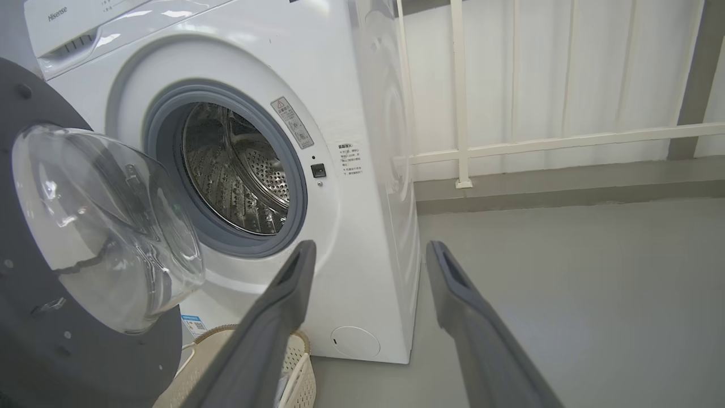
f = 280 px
Query: Quick one: pixel [667, 137] or the washing machine located at [363, 84], which is farther out from the camera?
Result: Pixel [667, 137].
Query: Let me know the depth of pixel [106, 78]. Give it in cm.
Result: Roughly 44 cm.
Query: Distance of pixel [184, 284] from the lens in cm?
Result: Roughly 36 cm.
Query: Find which of pixel [349, 95] and pixel [404, 356] lies farther from the camera.
Result: Pixel [404, 356].
